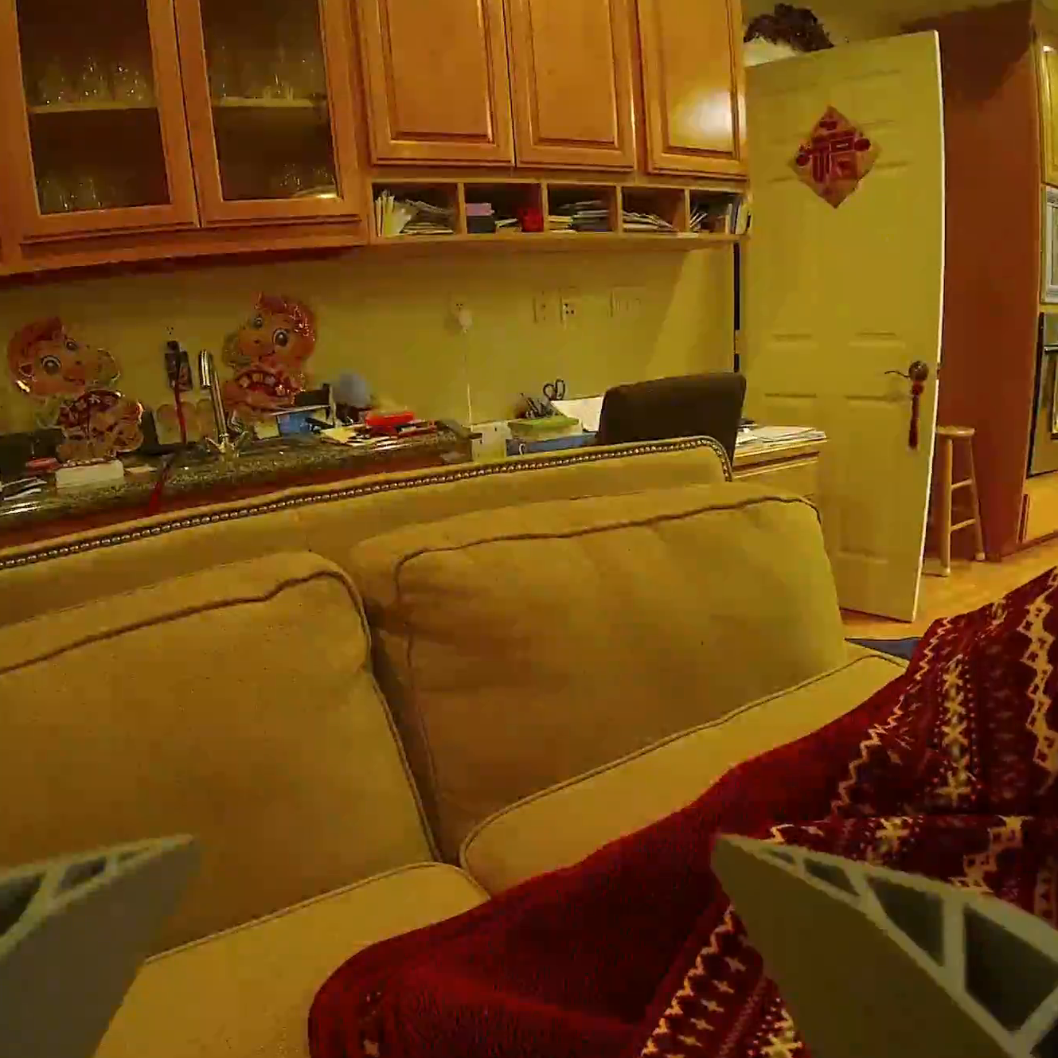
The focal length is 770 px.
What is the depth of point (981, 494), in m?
3.188
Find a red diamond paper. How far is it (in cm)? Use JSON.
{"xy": [833, 156], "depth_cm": 239.4}
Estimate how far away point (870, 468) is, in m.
2.650
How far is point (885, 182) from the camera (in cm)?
230.0
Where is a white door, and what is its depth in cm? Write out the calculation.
Location: (859, 308)
Edge pixels: (741, 323), (941, 327)
Size in pixels = √((941 - 741)² + (327 - 323)²) = 200 px
Real size ≈ 70.9 cm
Distance from the camera = focal length × real size / size in pixels = 770 × 70.9 / 200 = 273.0 cm
